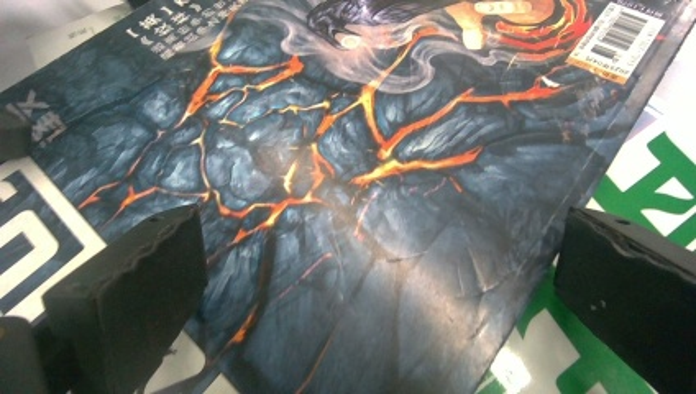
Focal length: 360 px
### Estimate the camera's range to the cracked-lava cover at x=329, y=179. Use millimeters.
97 millimeters

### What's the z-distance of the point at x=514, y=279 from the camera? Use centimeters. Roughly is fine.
8 centimeters

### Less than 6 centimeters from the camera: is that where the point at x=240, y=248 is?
no

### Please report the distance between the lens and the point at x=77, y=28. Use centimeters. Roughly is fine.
16 centimeters

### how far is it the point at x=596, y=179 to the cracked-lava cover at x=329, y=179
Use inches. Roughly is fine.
3 inches

